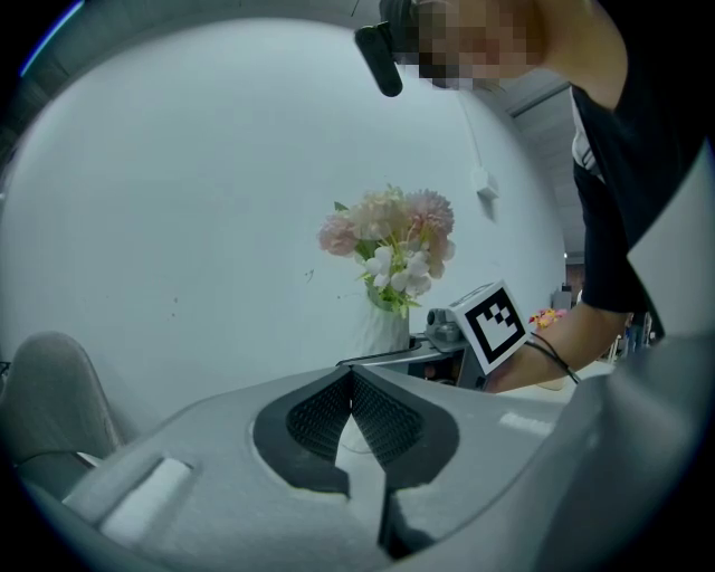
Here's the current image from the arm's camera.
the surface at <495, 209> distance from viewpoint = 44.6 centimeters
measured depth of the surface at <365, 181> = 29.2 centimeters
distance from camera to the surface at <208, 270> = 20.9 centimeters
the surface at <322, 355> depth estimate = 26.1 centimeters
depth order the surface at <371, 360> vs the surface at <494, 242> - farther = the surface at <494, 242>
